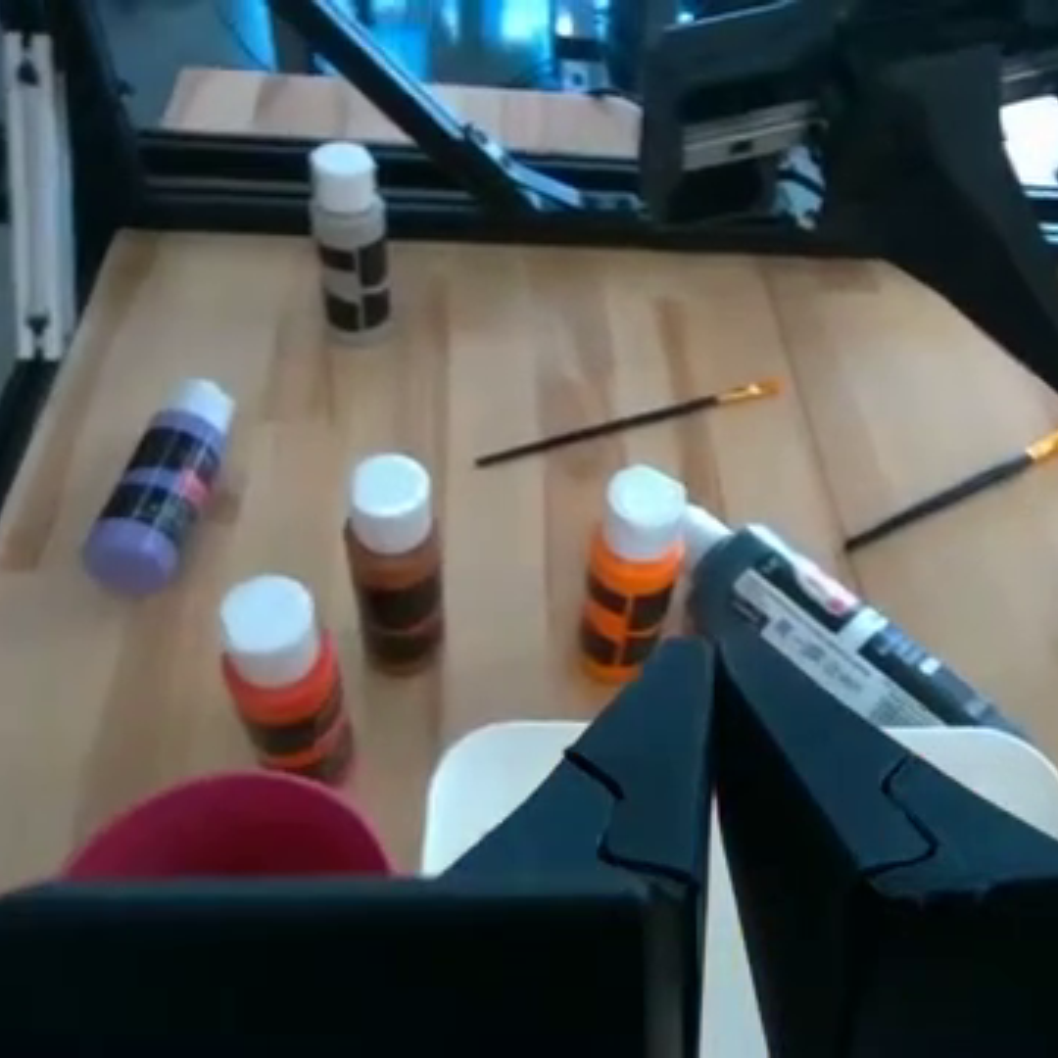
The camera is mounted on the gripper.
If a printer prints this photo starting from its top edge, which of the red cup at (242, 824) or the purple bottle at (157, 501) gets printed first? -> the purple bottle
If this image loads line by line from the top down, which of the purple bottle at (157, 501) or the red cup at (242, 824) appears on screen first? -> the purple bottle
Would the purple bottle at (157, 501) need a longer hook than the red cup at (242, 824) to pull it in to the camera? -> yes
To move the red cup at (242, 824) closer to the middle of the picture, which way would it have to go, right or left? -> right
If the camera were pointing due north, would the orange bottle at (633, 571) be west or east of the red cup at (242, 824)? -> east
Suppose the frame were flipped horizontally; would the purple bottle at (157, 501) then be leftward of the orange bottle at (633, 571)? -> no
